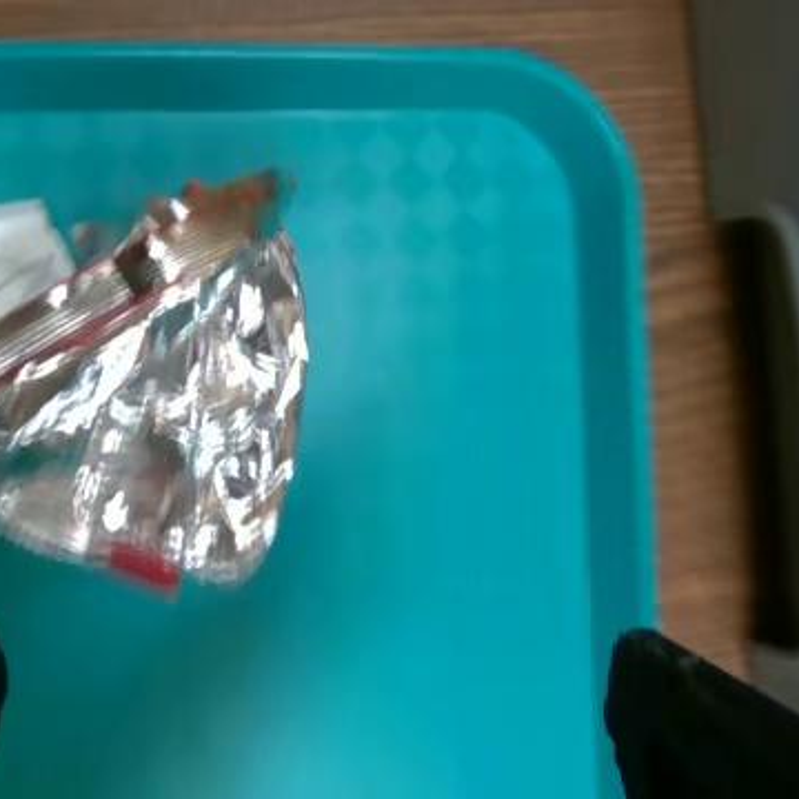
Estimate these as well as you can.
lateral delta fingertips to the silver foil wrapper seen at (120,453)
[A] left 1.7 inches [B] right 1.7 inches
[A]
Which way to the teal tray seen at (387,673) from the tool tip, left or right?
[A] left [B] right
[B]
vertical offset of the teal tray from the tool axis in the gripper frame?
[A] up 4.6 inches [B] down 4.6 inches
[B]
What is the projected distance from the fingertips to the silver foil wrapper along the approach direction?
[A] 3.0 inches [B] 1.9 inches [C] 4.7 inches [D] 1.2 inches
[A]
